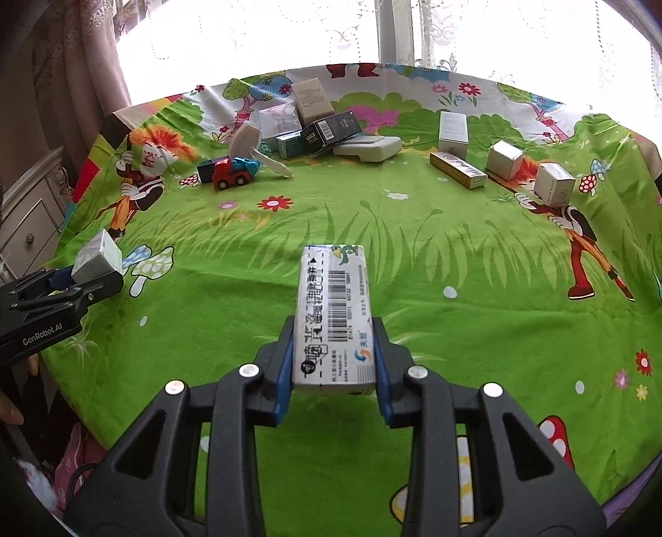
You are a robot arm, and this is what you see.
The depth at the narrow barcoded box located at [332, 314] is 11 centimeters.
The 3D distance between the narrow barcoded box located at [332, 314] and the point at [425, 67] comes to 53 centimeters.
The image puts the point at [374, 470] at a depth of 9 centimeters.
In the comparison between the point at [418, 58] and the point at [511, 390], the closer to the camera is the point at [511, 390].
